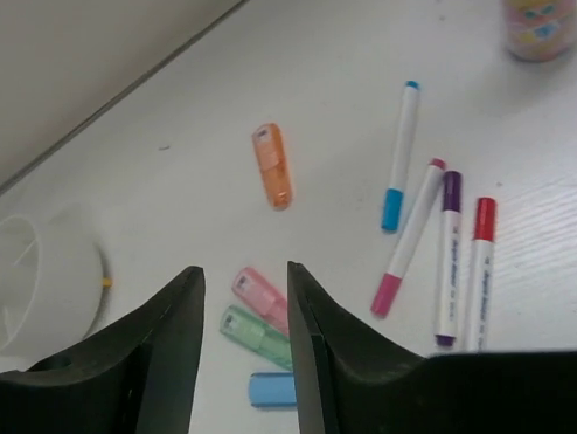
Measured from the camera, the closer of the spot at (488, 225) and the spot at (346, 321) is the spot at (346, 321).
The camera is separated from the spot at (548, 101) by 32.5 cm.
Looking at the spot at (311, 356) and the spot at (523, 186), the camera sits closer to the spot at (311, 356).
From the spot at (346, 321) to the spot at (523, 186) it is 26.8 cm.
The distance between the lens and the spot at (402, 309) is 33.7 cm.
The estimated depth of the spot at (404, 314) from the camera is 33.6 cm.
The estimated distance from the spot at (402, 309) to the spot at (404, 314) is 0.4 cm.
